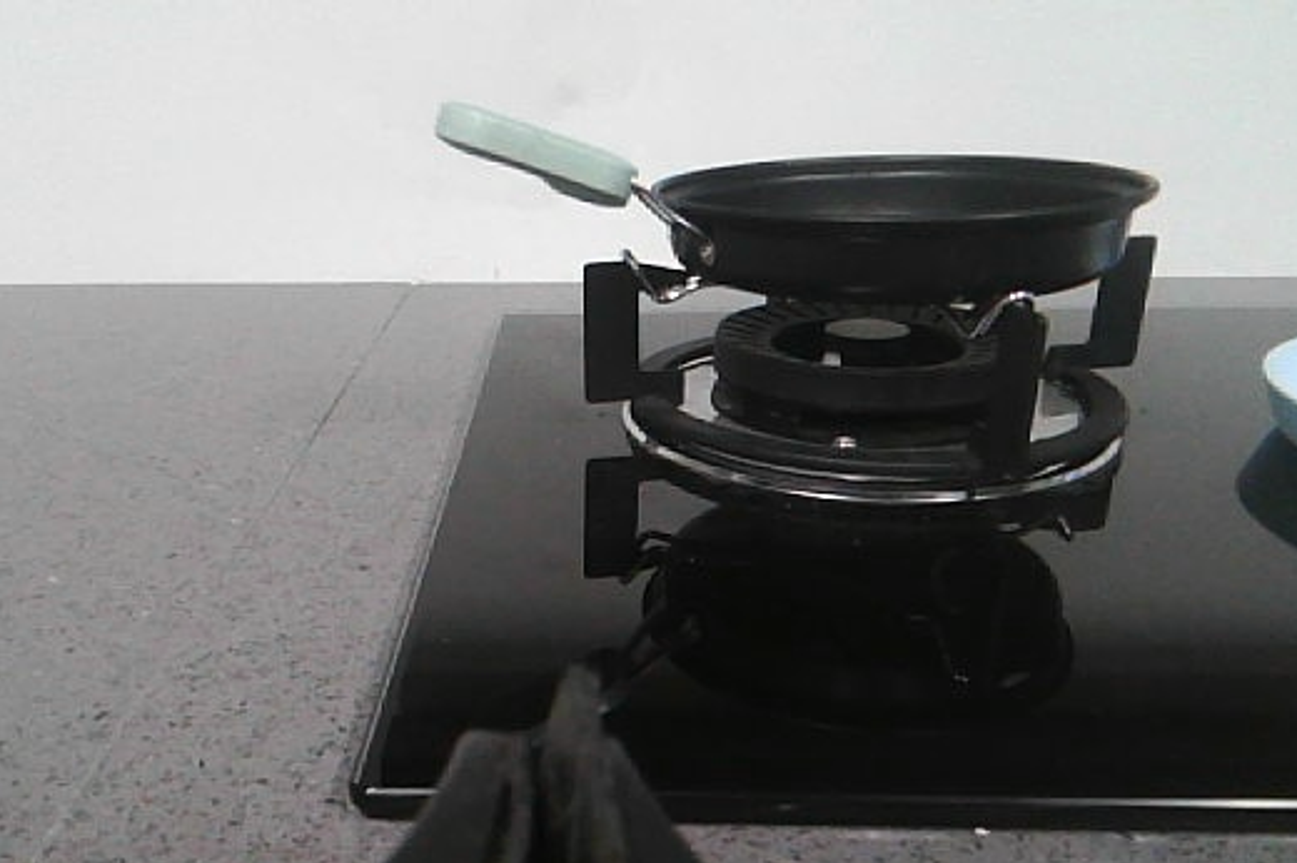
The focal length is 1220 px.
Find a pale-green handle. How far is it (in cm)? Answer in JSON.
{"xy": [592, 173], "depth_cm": 37.3}
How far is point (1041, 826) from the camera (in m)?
0.245
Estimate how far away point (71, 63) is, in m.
0.670
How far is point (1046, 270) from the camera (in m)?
0.361
